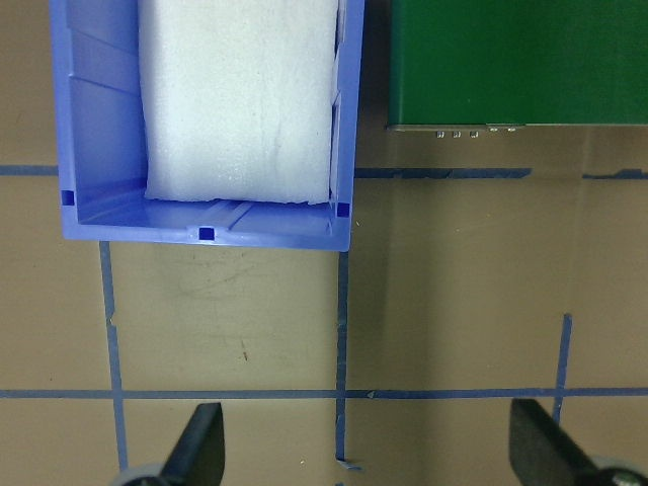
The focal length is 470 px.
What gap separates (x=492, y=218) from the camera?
0.473m

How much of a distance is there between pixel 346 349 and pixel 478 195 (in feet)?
0.685

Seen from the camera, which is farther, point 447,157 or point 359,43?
point 447,157

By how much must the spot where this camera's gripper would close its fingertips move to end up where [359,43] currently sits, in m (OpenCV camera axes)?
(0.009, -0.188, 0.144)

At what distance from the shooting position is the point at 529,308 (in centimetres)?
49.5

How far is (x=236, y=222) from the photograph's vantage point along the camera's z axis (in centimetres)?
35.9

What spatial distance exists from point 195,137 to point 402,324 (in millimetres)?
277

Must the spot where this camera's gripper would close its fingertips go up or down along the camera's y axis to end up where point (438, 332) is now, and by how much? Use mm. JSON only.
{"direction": "down", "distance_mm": 36}

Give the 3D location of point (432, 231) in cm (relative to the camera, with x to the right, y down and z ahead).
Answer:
(10.7, -1.4, 47.5)

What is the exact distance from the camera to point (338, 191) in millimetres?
333

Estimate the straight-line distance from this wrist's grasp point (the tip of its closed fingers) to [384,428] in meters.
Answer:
0.392

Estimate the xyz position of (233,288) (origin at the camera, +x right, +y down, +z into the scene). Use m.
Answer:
(-0.096, 0.044, 0.482)

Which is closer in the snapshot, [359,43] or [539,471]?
[539,471]

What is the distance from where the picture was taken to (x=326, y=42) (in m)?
0.401

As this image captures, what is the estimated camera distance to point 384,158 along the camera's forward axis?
18.01 inches

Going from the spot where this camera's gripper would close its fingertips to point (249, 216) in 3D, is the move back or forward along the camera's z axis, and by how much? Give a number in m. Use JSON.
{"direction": "forward", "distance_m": 0.225}

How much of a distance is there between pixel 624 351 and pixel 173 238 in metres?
0.482

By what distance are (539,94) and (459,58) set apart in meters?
0.072

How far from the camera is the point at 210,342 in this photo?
1.621ft

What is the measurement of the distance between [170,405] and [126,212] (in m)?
0.238

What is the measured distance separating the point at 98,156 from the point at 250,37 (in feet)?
0.525

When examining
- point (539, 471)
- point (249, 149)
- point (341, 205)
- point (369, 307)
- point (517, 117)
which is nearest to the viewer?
point (539, 471)

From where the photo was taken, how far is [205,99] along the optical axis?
0.408 m

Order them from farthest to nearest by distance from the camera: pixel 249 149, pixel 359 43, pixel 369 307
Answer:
pixel 369 307, pixel 249 149, pixel 359 43

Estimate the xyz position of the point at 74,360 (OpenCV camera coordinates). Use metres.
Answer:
(-0.266, 0.123, 0.495)

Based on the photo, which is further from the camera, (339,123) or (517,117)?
(517,117)

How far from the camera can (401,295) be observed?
0.488 metres
